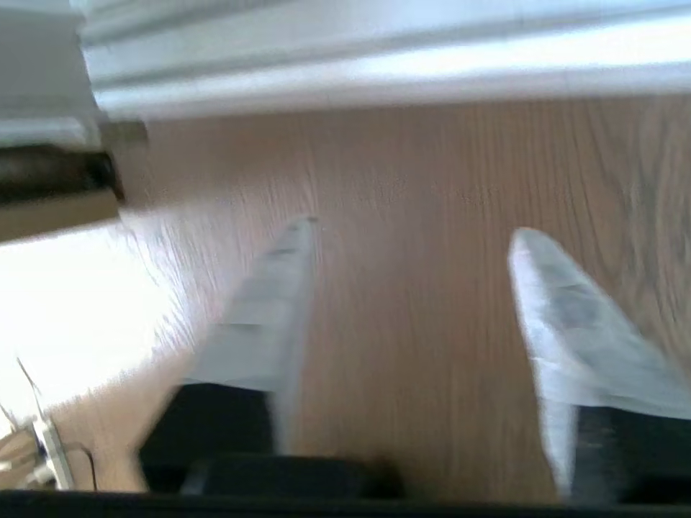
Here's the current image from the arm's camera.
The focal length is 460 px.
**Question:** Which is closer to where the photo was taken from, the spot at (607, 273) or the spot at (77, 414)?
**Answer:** The spot at (607, 273).

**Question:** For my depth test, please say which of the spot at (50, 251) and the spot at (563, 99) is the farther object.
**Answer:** Looks like the spot at (50, 251).

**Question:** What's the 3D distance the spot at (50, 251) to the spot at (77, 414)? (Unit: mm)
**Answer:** About 432 mm apart.

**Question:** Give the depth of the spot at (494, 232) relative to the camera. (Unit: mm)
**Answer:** The depth is 359 mm.

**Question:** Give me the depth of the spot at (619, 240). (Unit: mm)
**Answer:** Around 305 mm.

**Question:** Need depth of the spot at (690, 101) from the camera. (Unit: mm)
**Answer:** About 259 mm from the camera.

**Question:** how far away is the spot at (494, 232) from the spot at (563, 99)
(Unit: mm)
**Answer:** Best guess: 108 mm.

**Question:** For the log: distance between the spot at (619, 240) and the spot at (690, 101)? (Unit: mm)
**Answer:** About 94 mm, straight-line.

